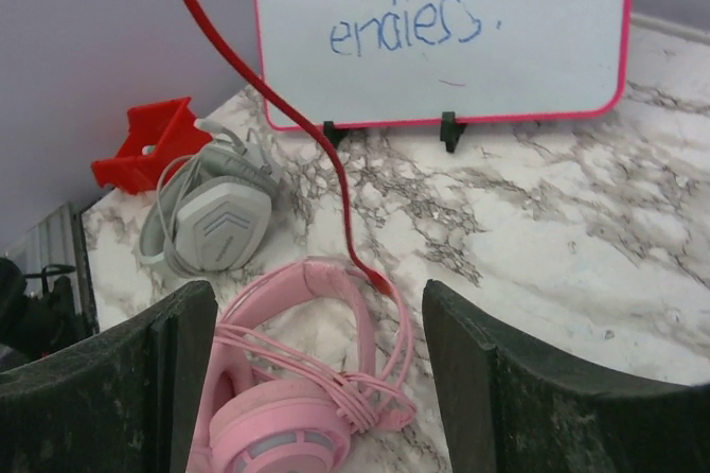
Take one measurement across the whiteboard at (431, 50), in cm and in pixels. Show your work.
Physical span ~ 41.5 cm
Opposite edges: (260, 50), (625, 50)
Apparent span = 625 - 260 = 365 px
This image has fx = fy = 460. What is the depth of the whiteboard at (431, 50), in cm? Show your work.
Distance from the camera = focal length * physical span / apparent span = 460 * 41.5 / 365 = 52.3 cm
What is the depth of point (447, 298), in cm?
12.2
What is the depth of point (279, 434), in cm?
30.0
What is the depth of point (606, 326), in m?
0.338
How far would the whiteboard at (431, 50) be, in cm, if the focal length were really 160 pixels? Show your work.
Distance from the camera = focal length * physical span / apparent span = 160 * 41.5 / 365 = 18.2 cm
